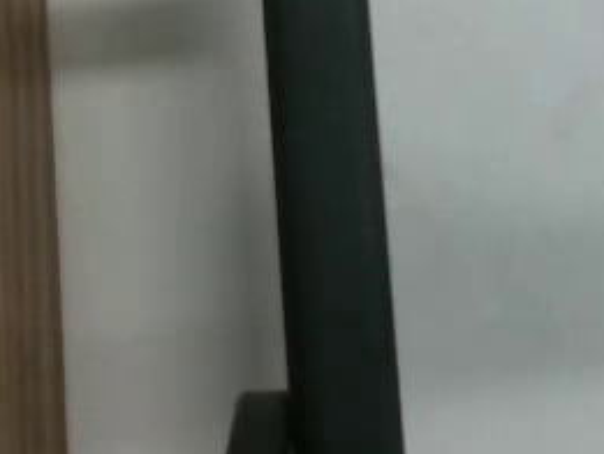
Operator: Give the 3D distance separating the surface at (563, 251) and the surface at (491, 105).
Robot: roughly 3.0 centimeters
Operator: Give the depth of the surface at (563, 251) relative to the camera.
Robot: roughly 25.3 centimeters
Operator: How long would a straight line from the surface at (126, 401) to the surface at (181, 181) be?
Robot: roughly 4.1 centimeters
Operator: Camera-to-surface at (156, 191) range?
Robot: roughly 25.6 centimeters
